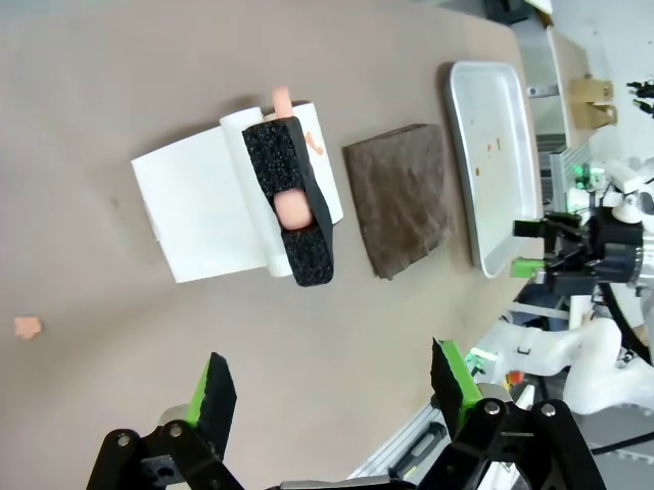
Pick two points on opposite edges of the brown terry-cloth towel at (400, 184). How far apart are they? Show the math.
Actual size ≈ 16.2 cm
Edge pixels: (389, 132), (418, 259)
Size in the image = √((418 - 389)² + (259 - 132)²) = 130 px
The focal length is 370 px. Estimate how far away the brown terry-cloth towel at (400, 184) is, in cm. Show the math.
Distance from the camera = focal length · actual size / size in the image = 370 · 16.2 / 130 = 46.1 cm
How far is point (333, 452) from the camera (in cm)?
42.8
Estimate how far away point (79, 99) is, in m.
0.204
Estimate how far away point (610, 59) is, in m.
2.377
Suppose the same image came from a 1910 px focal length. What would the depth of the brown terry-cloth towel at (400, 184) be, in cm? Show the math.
Distance from the camera = focal length · actual size / size in the image = 1910 · 16.2 / 130 = 238.0 cm
